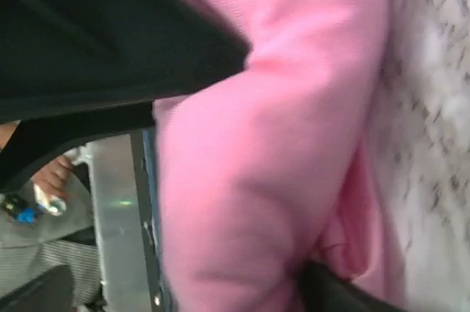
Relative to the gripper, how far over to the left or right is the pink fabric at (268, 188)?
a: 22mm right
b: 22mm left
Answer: a
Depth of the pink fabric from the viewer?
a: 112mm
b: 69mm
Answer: a
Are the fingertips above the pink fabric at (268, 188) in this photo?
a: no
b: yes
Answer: a
